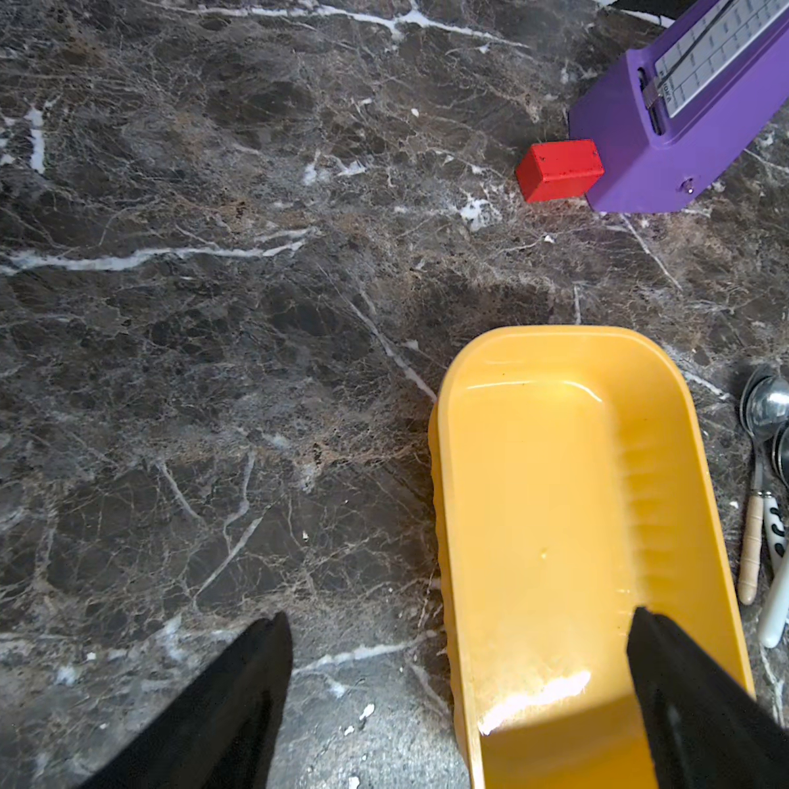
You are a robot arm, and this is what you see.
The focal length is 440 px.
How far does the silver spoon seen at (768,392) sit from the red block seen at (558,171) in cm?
24.0 cm
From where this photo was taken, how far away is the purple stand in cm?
33.3 cm
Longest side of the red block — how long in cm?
6.6 cm
